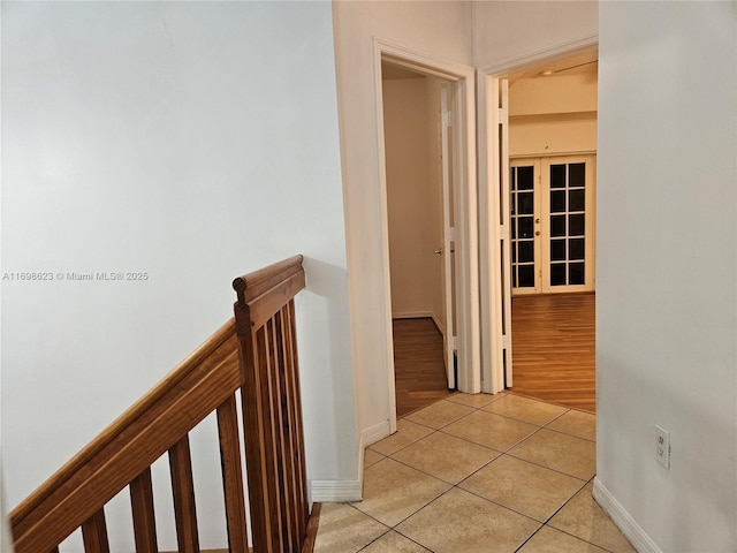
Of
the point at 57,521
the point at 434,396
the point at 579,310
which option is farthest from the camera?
the point at 579,310

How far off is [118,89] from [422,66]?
1654 mm

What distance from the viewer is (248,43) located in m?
2.01

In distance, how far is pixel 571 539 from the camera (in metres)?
1.85

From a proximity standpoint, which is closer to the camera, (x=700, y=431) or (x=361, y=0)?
(x=700, y=431)

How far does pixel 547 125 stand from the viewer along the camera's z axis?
6781 mm

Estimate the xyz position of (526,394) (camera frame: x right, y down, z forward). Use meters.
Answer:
(1.10, 0.82, 3.32)

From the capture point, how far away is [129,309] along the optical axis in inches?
86.0

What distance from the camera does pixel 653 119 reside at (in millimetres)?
1550

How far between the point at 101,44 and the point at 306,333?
153 cm

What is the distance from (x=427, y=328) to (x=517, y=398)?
7.28 feet

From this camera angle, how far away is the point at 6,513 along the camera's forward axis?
0.42 m

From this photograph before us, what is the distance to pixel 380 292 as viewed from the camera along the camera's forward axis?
2676 mm

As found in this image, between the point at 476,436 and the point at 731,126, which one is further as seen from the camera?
the point at 476,436

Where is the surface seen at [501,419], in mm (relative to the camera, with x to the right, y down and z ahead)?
(815, 879, 2936)

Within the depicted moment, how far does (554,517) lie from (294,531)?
1.07m

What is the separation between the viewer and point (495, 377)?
3.33 meters

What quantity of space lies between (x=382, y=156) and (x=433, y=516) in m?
1.79

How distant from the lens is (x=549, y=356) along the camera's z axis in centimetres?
413

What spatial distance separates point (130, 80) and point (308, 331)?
4.37 ft

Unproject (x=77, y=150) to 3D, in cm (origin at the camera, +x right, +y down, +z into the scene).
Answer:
(-129, -56, 212)

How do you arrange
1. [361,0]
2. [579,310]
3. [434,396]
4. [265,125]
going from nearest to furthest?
[265,125]
[361,0]
[434,396]
[579,310]

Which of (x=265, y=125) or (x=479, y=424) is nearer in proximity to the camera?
(x=265, y=125)
